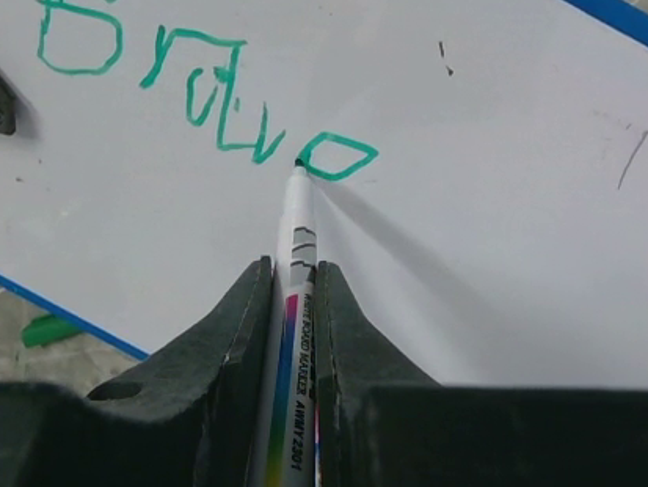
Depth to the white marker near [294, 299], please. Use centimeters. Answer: 12.8 centimeters.
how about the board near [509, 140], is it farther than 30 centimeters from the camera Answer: Nope.
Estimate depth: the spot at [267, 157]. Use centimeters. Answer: 18.4 centimeters.
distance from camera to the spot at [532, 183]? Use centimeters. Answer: 16.4 centimeters.
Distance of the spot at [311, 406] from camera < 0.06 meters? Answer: Nope.
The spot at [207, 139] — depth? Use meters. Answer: 0.186 meters.
